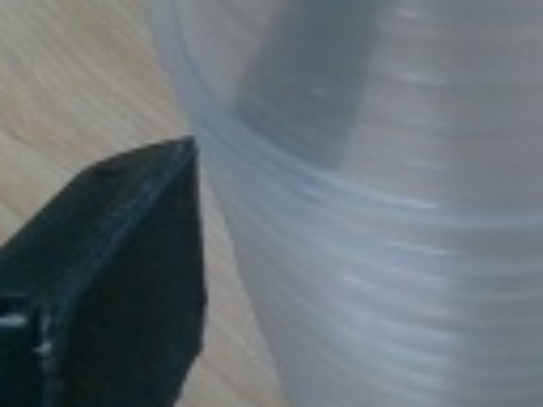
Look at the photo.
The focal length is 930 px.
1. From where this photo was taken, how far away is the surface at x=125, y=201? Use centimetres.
8.7 centimetres from the camera.
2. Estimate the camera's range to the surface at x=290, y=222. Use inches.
3.6 inches from the camera.
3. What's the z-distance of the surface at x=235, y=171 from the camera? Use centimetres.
It's 8.6 centimetres away.
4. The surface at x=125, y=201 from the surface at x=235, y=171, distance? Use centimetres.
That's roughly 1.0 centimetres.
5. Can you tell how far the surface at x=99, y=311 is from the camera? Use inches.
3.1 inches from the camera.
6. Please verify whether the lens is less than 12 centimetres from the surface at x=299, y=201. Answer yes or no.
Yes.
